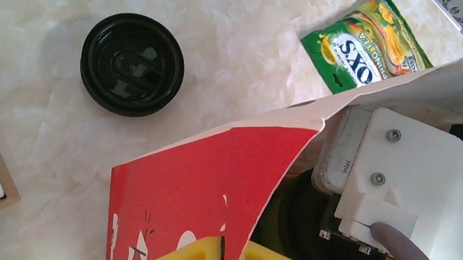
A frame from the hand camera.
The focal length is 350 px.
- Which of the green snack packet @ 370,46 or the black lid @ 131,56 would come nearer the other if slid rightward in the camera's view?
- the black lid
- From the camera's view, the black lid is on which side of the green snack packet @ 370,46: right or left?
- left
